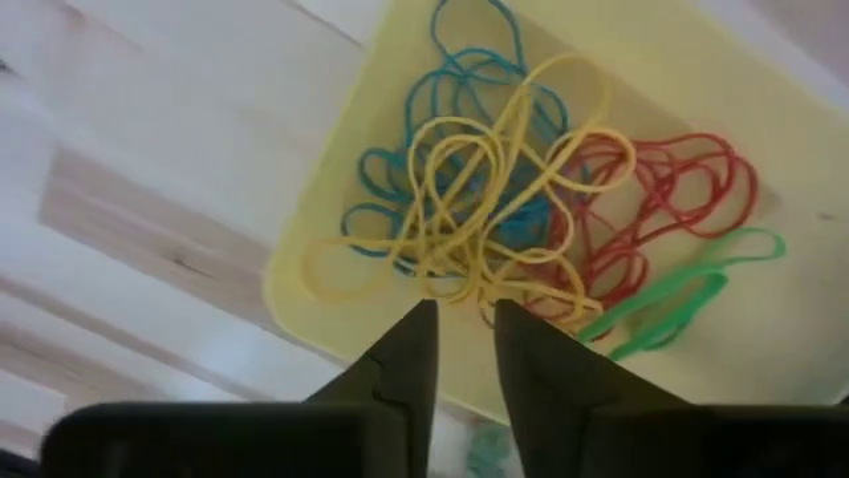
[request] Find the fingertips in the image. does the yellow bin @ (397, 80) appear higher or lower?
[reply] Higher.
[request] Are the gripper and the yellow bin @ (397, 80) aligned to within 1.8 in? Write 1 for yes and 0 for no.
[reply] 0
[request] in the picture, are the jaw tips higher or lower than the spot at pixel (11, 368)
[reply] Higher.
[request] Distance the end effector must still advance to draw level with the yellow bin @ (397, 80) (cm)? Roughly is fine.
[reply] About 8 cm.
